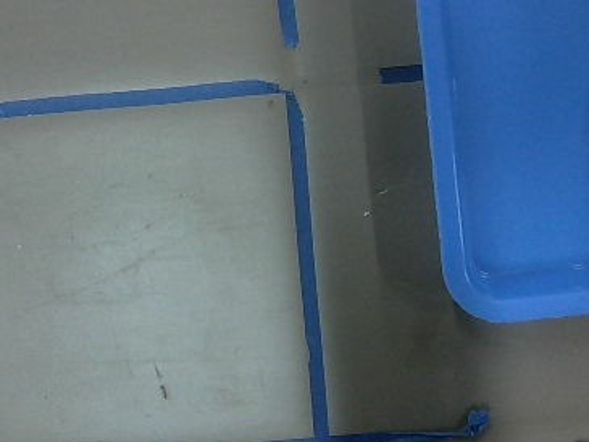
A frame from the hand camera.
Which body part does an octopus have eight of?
Arms
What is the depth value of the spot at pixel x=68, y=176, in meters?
0.482m.
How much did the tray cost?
The photo doesn't show a price, so I can't tell what it cost.
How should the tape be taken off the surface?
Peel it slowly from one end.
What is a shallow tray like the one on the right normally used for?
It is normally used for holding or carrying small items together.
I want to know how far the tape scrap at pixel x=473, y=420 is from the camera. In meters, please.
0.504m.
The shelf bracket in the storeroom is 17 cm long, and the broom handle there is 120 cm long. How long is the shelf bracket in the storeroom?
The shelf bracket is 17 cm long.
